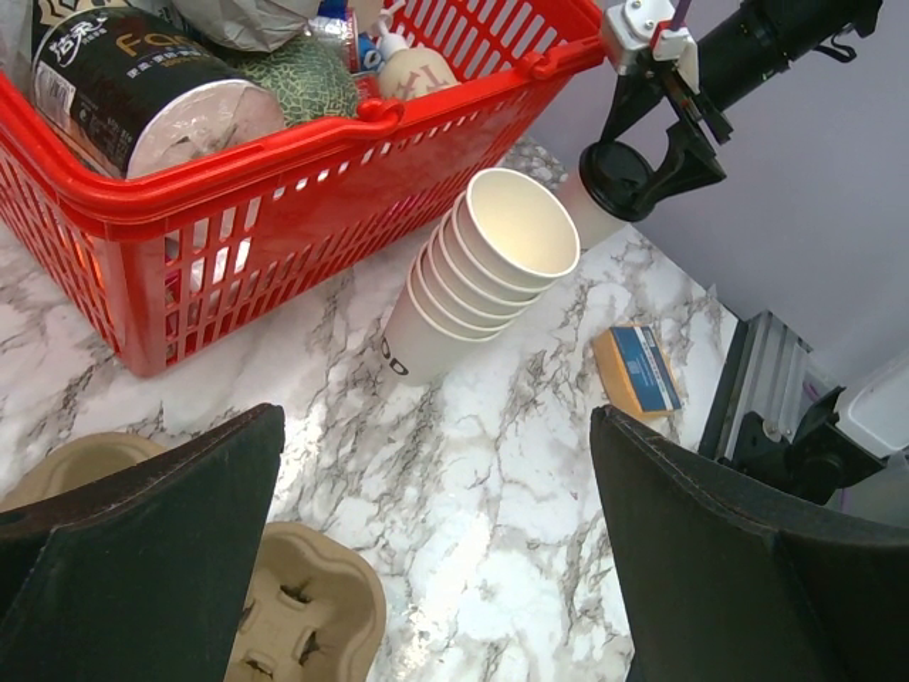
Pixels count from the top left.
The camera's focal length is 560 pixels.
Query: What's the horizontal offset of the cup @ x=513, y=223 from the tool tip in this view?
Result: right: 4.7 cm
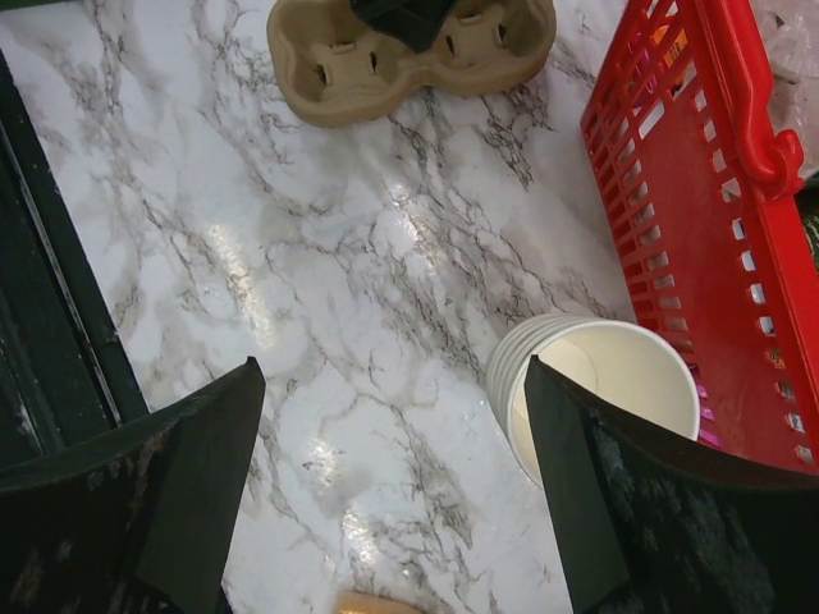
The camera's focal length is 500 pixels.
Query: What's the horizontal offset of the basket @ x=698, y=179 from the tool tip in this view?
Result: right: 15.4 cm
